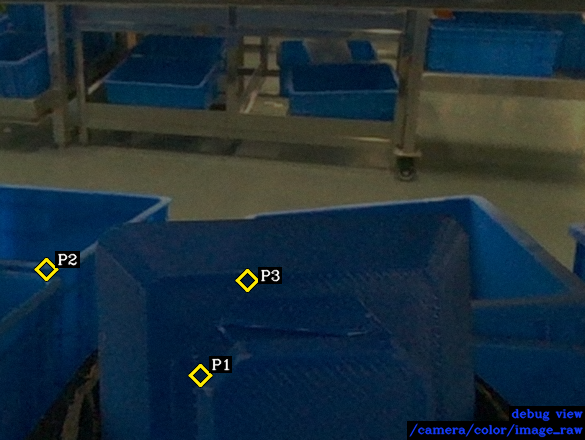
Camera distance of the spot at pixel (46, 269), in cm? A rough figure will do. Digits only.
65
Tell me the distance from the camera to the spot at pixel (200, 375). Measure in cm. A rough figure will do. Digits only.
7
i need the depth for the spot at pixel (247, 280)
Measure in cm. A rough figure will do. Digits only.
7
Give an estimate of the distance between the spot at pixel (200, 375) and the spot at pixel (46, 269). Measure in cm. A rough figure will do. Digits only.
63
